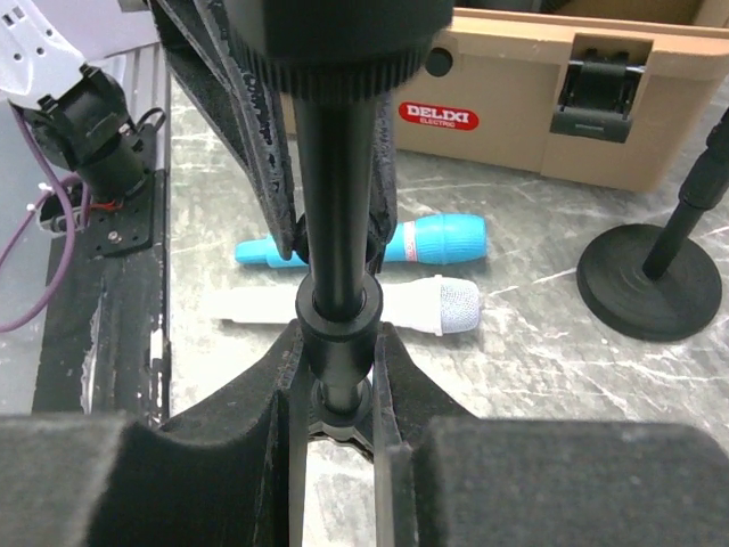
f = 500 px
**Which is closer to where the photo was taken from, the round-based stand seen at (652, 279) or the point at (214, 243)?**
The round-based stand seen at (652, 279), I think.

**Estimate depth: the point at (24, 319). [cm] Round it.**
Approximately 45 centimeters.

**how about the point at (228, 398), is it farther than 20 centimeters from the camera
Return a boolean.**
False

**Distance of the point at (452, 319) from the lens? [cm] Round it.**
It's 39 centimeters away.

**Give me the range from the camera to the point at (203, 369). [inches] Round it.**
Looks like 17 inches.

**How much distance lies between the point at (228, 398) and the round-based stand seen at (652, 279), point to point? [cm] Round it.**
Just about 41 centimeters.

